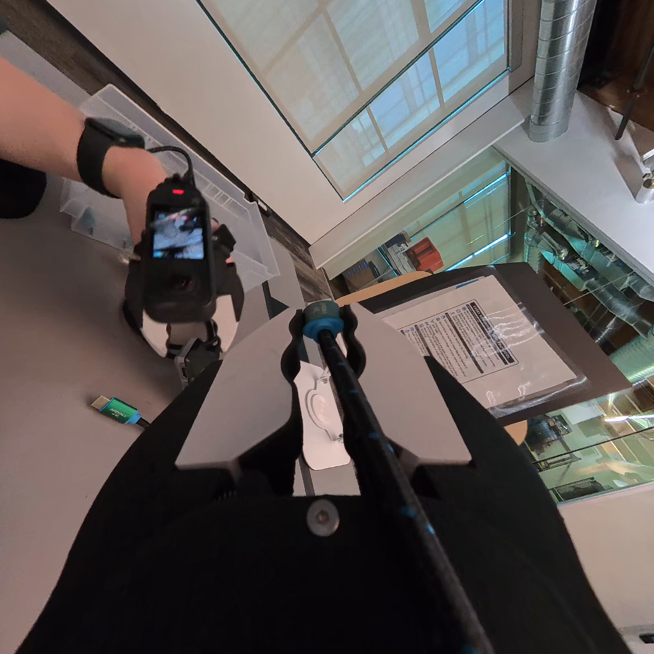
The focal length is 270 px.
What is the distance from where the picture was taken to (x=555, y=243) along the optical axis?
11.755 feet

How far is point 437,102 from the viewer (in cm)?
285.7

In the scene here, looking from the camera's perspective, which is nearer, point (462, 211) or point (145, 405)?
point (145, 405)

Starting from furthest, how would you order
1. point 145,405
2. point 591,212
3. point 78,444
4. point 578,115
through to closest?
point 578,115
point 591,212
point 145,405
point 78,444

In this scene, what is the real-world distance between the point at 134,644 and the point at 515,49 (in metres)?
4.101

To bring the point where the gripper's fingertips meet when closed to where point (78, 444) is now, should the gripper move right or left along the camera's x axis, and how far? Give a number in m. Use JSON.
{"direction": "left", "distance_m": 0.219}

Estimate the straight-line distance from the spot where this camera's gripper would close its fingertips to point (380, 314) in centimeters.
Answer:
38.9

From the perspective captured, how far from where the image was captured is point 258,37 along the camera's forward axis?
2.091 metres

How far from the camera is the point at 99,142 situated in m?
0.245

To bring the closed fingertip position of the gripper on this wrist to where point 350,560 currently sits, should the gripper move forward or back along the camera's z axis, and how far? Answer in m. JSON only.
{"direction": "back", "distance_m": 0.100}

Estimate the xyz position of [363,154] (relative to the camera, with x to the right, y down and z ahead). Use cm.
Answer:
(41.5, -193.5, 307.8)

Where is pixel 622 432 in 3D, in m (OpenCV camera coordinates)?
(4.321, 1.545, 4.008)

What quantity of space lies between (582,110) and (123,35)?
12.661ft

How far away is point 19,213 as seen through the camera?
29.2 centimetres

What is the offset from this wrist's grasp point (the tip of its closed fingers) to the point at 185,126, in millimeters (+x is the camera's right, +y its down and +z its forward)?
(-1209, -1711, 2208)

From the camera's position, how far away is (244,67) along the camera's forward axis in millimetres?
2159

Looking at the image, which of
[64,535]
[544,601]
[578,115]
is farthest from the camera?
[578,115]

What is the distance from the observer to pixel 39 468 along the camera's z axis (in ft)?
0.712

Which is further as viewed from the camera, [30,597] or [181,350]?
[181,350]

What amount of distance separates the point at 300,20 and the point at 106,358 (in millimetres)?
2959

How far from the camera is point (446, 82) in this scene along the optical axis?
273.9cm

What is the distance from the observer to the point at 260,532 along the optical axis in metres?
0.048

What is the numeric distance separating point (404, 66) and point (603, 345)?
499.9 cm

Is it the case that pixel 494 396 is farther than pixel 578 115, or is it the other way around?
pixel 578 115

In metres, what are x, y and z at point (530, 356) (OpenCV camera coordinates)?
(0.310, 0.045, 0.419)

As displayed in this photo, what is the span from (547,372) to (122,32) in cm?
301.1

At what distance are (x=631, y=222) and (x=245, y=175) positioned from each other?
3.390 m
